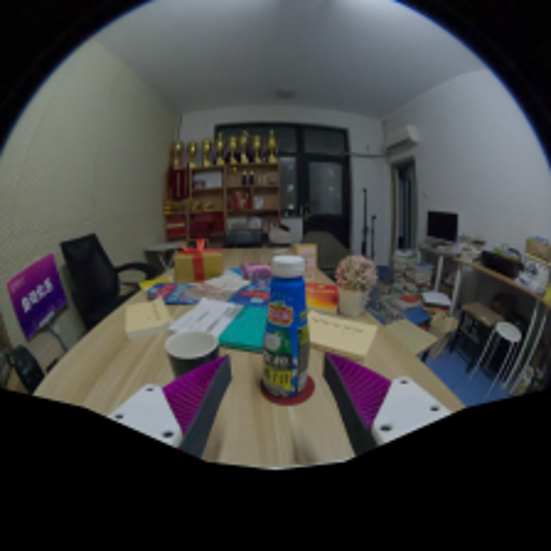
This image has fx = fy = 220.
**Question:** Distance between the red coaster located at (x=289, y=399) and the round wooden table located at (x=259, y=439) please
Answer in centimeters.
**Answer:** 8.6 cm

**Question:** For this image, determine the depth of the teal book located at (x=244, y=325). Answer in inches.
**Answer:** 19.8 in

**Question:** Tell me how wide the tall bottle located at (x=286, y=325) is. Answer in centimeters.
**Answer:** 5.1 cm

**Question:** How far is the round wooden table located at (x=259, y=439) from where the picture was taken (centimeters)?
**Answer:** 22.0 cm

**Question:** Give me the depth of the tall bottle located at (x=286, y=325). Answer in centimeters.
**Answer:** 26.8 cm

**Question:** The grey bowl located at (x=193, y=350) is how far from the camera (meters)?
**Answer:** 0.305 m

